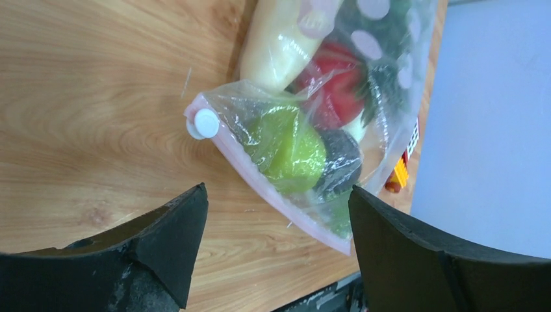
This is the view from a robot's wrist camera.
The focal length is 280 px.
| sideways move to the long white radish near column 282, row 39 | right: 0.3 cm |
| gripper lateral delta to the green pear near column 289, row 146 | right: 0.7 cm |
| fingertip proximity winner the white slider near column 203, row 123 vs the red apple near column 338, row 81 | the white slider |
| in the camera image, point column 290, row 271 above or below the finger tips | below |
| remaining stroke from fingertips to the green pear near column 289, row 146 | 5.1 cm |
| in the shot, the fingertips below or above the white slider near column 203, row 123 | below |
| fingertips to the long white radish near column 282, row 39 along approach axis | 10.7 cm |
